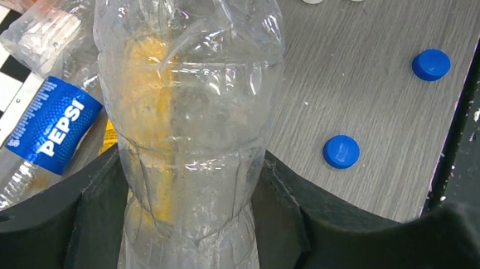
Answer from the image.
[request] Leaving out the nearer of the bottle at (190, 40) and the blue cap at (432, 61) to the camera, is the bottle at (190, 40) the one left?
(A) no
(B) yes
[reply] (A)
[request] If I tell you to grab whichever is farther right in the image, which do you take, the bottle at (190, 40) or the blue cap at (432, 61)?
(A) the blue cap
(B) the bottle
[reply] (A)
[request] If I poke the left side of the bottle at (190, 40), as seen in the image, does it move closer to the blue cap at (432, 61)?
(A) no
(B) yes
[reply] (B)
